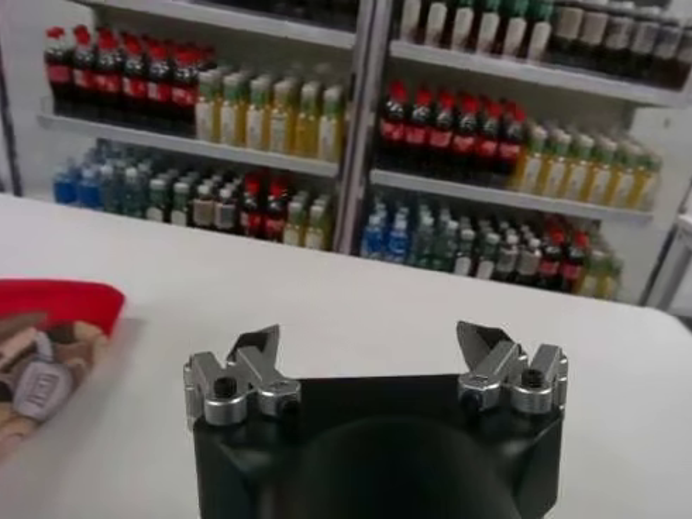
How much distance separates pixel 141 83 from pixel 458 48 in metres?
0.91

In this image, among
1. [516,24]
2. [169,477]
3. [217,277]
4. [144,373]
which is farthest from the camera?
[516,24]

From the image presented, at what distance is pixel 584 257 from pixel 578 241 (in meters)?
0.05

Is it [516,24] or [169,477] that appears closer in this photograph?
[169,477]

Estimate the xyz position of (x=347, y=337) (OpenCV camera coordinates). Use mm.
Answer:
(2, 80, 476)

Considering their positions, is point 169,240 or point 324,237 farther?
point 324,237

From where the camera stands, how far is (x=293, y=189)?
5.216 ft

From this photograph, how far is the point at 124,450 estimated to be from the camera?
0.33 metres

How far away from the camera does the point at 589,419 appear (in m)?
0.41

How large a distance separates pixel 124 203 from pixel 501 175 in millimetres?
1173

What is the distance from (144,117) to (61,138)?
0.42 metres

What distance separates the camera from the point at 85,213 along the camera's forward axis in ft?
2.16

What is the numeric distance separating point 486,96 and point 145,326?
4.530 feet

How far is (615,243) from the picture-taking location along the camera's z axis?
1555 mm

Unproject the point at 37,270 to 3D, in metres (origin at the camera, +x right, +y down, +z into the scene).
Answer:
(-0.327, 0.011, 0.518)

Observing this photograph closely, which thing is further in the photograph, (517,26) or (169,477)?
(517,26)

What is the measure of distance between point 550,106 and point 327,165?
0.83 meters

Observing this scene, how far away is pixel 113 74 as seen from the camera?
4.530 ft

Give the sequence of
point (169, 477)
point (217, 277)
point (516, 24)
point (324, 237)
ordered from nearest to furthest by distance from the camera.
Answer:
point (169, 477) < point (217, 277) < point (516, 24) < point (324, 237)

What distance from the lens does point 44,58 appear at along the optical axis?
1493 mm

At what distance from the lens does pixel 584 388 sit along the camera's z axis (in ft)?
1.46

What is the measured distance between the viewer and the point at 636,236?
1461mm

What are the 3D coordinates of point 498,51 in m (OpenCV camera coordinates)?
(0.432, -0.588, 1.295)
